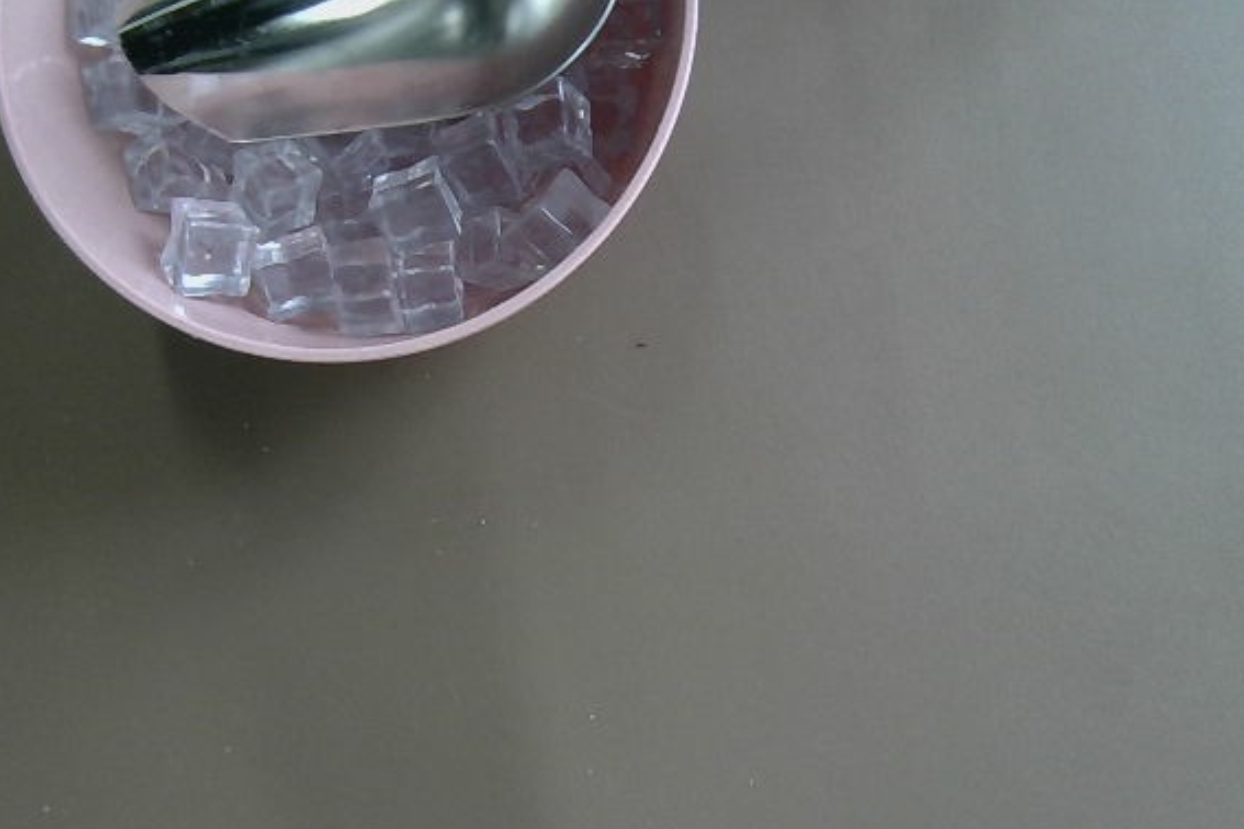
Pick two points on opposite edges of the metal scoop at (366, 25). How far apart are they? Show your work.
True span ≈ 13.8 cm
Endpoints: (119, 25), (600, 25)
Span in pixels = 600 − 119 = 481 px
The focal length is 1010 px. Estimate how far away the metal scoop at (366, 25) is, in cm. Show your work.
Depth = focal length × true span ÷ span in pixels = 1010 × 13.8 ÷ 481 = 29.0 cm
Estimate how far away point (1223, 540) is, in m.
0.346
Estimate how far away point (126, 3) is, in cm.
29.7
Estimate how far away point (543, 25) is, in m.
0.277
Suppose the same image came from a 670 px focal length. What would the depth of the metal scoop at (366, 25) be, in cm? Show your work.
Depth = focal length × true span ÷ span in pixels = 670 × 13.8 ÷ 481 = 19.2 cm
